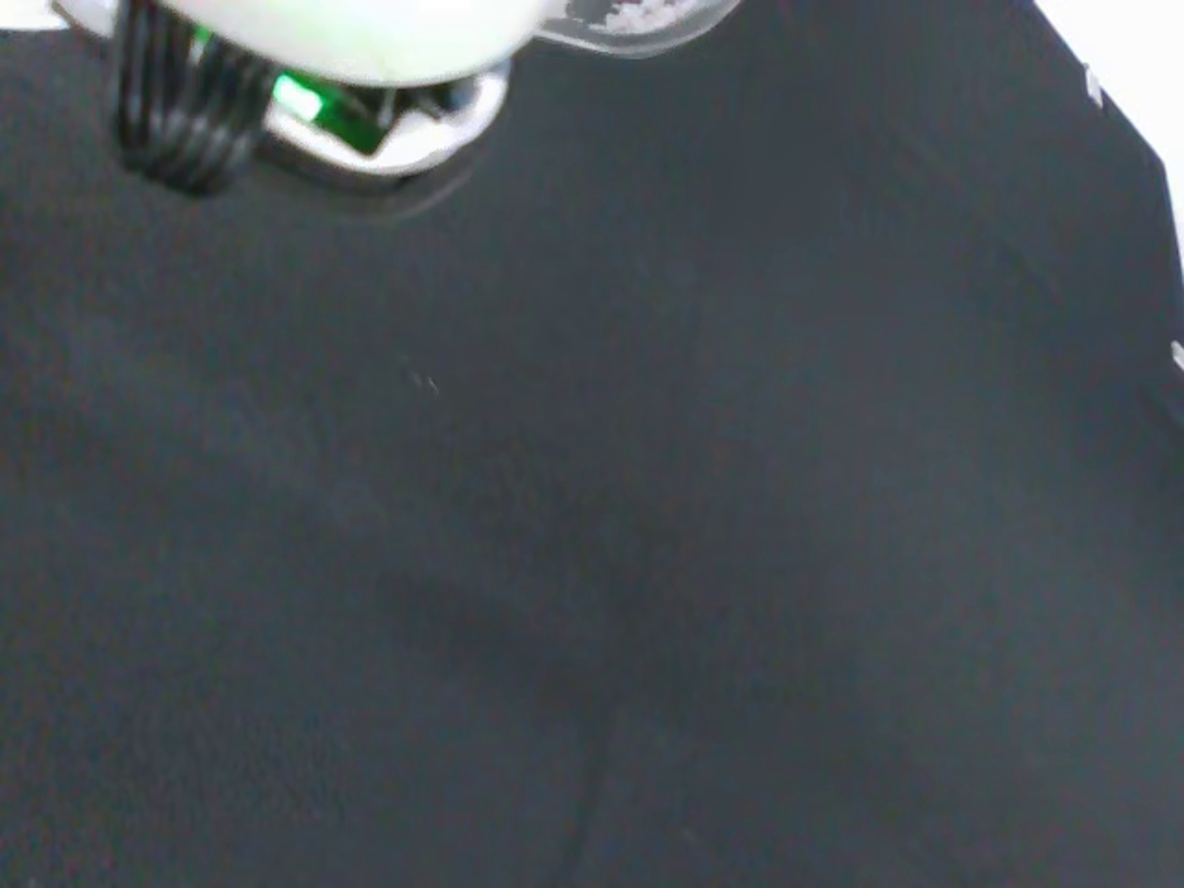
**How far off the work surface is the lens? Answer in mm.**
It's 277 mm up.

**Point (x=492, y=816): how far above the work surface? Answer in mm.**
It's 0 mm up.

